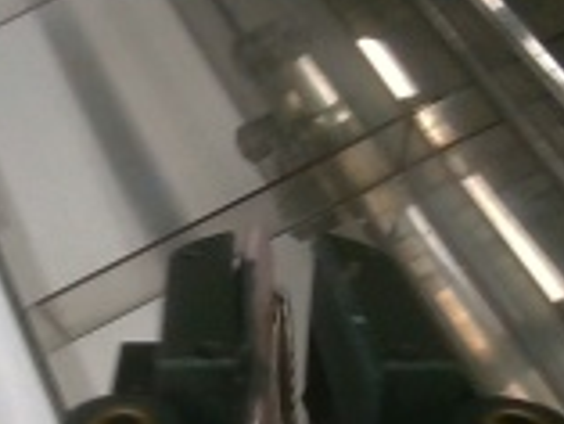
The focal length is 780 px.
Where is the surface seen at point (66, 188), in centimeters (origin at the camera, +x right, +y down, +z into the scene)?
(-6.3, -0.7, 22.2)

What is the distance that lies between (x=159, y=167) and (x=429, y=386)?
161 millimetres

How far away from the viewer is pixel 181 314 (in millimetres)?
85

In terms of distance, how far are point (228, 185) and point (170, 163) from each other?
0.018 meters

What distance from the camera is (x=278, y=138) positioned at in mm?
230

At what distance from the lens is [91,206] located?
21.9cm

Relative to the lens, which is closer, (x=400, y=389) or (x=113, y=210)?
(x=400, y=389)

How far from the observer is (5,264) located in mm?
109

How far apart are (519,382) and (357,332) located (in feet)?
0.429

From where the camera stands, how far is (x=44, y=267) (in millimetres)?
210

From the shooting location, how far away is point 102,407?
0.071 metres

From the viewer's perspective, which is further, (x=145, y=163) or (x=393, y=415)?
(x=145, y=163)

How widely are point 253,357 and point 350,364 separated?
0.40 inches

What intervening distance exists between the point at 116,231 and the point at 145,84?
5.1 cm

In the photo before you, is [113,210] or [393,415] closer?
[393,415]

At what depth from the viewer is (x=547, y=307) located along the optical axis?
20.7 centimetres

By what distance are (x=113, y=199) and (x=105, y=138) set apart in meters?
0.021

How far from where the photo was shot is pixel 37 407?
191 mm

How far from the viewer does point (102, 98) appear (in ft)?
0.778

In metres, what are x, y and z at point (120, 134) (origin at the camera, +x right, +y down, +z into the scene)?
(-0.049, -0.023, 0.231)

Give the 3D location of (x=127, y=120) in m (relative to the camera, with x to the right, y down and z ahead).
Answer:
(-0.047, -0.027, 0.233)
